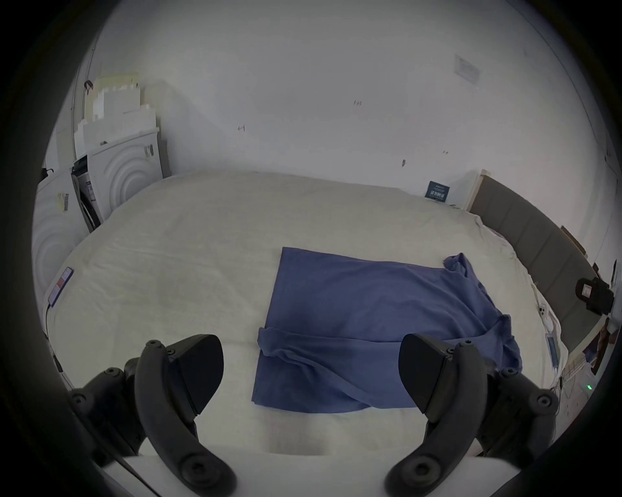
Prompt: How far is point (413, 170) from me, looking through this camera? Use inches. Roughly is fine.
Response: 38

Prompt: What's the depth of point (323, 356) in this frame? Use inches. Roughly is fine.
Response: 10

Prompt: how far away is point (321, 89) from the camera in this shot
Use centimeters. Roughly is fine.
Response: 74

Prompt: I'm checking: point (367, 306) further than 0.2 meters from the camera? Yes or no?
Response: yes

